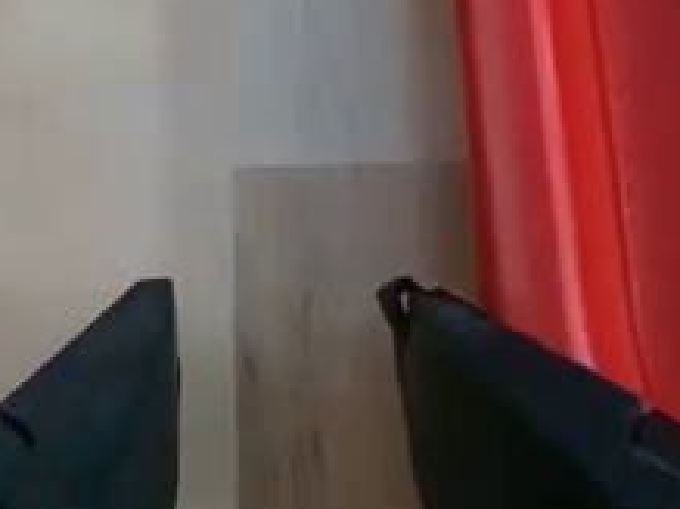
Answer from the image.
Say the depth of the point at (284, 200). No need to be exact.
13 centimetres

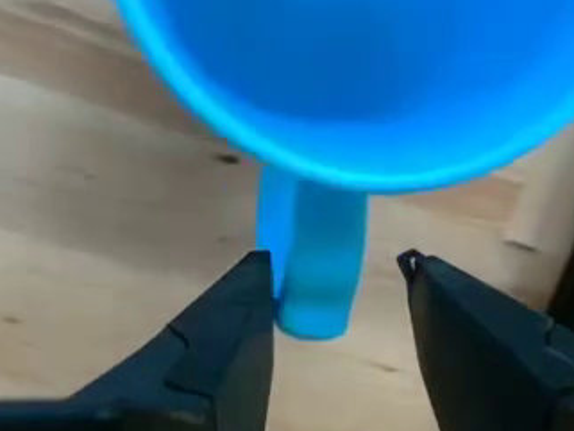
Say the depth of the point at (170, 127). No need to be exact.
17 centimetres

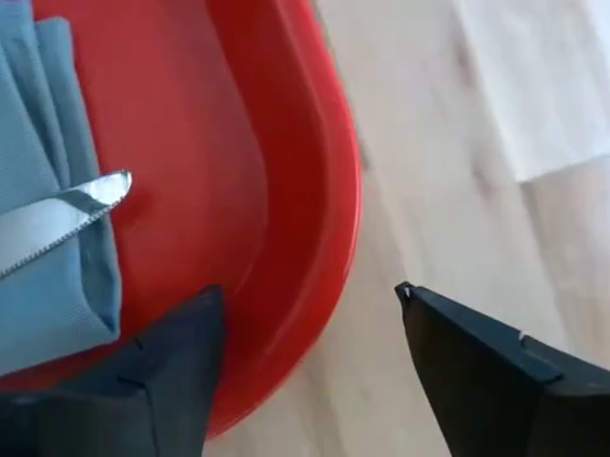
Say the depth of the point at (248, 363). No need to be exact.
10 centimetres

